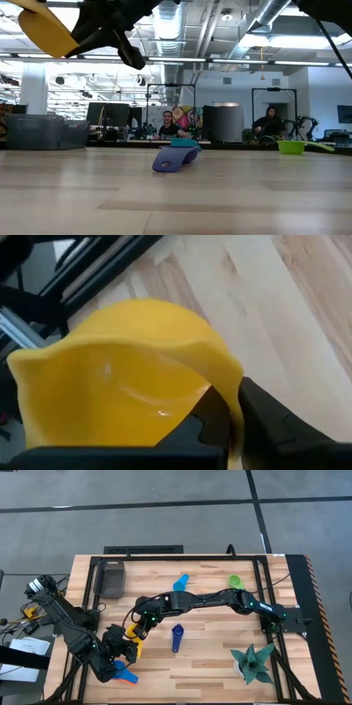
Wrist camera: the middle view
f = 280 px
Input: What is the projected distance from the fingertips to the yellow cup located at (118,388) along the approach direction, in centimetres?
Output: 1.1 cm.
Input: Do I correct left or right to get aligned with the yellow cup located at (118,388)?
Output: It's left for the yellow cup located at (118,388).
